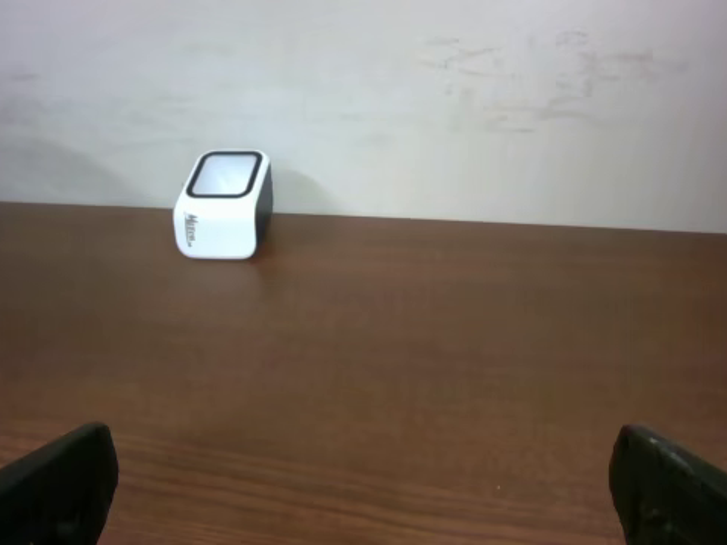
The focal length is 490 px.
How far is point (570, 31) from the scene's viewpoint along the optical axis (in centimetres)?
50.5

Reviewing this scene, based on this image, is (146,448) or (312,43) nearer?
(146,448)

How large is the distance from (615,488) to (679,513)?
0.060 feet

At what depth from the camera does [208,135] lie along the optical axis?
617 mm

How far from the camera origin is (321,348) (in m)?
0.401

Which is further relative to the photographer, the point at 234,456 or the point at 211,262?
the point at 211,262

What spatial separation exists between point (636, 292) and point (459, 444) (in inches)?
10.67

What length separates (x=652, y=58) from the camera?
1.654 ft

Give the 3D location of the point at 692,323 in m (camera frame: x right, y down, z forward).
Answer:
(0.285, 0.044, 0.426)

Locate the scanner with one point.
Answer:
[223,205]

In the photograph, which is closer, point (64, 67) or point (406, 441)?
point (406, 441)

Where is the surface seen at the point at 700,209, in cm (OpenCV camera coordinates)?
(39.3, -7.3, 57.4)

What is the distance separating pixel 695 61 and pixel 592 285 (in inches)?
10.06

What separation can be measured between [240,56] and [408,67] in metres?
0.196

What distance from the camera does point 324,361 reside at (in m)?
0.388

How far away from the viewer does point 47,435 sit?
1.059 feet

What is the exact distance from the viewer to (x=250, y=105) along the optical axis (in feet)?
1.940

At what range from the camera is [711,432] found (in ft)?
1.053
